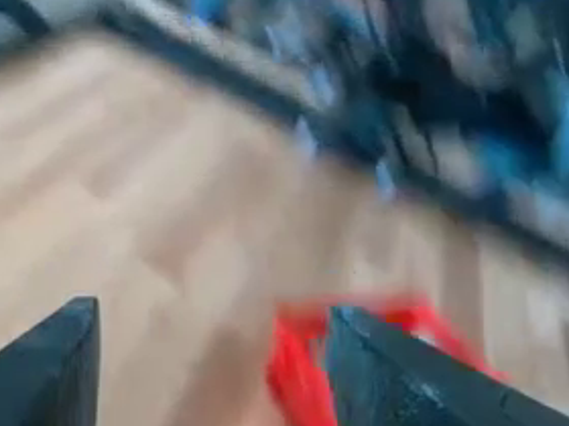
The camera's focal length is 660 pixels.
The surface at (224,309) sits 49 cm from the camera.
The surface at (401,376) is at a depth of 8 cm.
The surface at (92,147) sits 59 cm from the camera.
